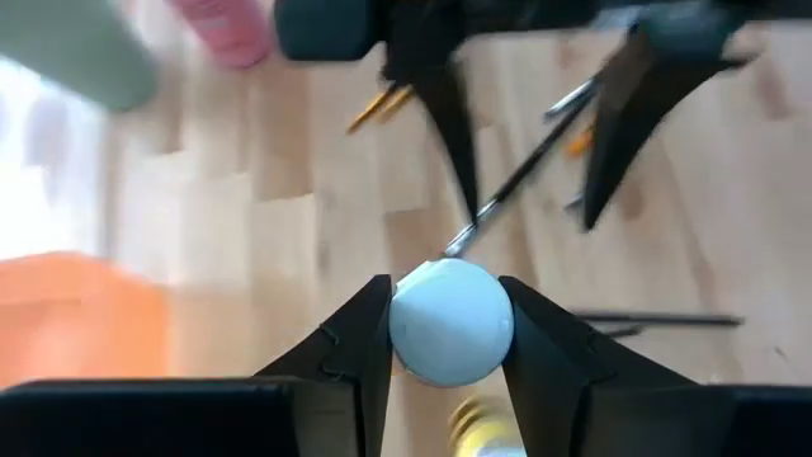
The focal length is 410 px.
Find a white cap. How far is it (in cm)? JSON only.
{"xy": [449, 310], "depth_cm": 8.8}
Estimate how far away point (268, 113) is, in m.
0.288
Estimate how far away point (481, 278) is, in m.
0.090
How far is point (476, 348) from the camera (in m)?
0.087
